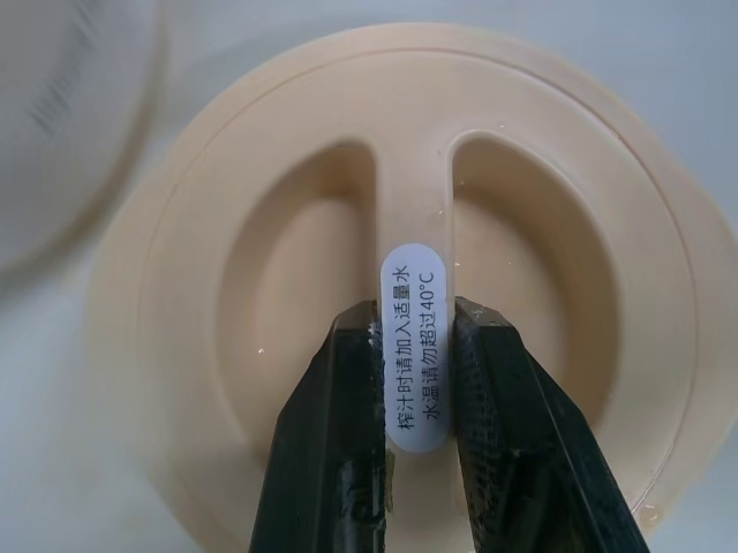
- Judging by depth only, is the point at column 347, row 270 nearer to the viewer than the flat cream lid @ column 392, row 289?
- No
- the depth at the point at column 632, row 281?
- Around 9.7 centimetres.
- Less than 6 centimetres between the lens and the point at column 638, row 331?
- No
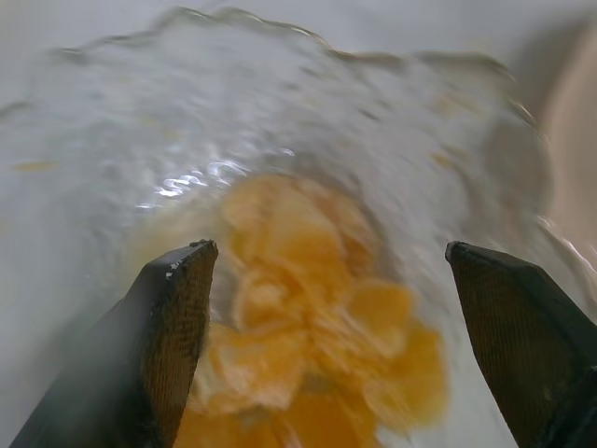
- Judging by depth only, is the point at column 158, row 291 nearer to the viewer than the orange segments @ column 317, row 316?
- Yes
- the depth at the point at column 450, row 182?
- Around 14.8 centimetres.
- Less than 20 centimetres between the lens and the point at column 562, row 99?
- Yes
